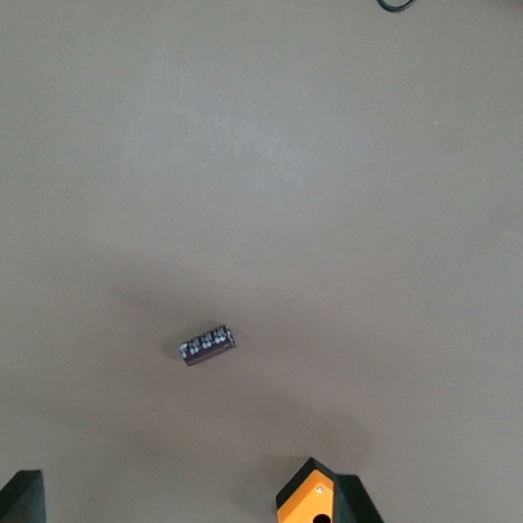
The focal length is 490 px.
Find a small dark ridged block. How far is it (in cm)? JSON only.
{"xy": [208, 342], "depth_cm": 58.4}
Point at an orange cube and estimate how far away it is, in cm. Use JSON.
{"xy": [307, 509], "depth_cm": 58.1}
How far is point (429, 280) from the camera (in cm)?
58.8
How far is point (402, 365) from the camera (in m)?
0.610
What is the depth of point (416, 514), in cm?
65.2
